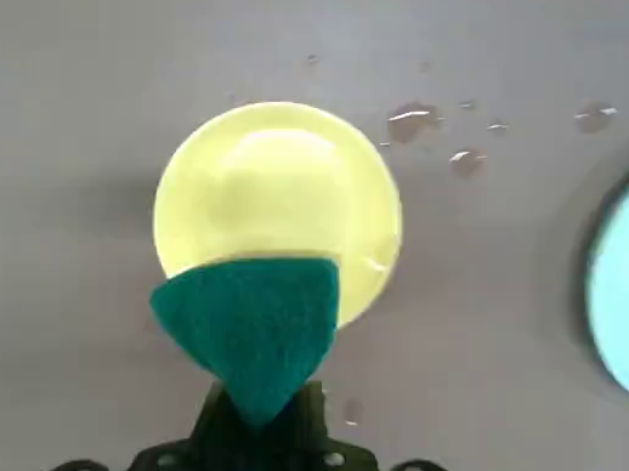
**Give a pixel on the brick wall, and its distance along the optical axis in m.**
Not in this picture

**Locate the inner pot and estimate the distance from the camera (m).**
Can't see any inner pot

**Is a sponge visible? True or false?**
True

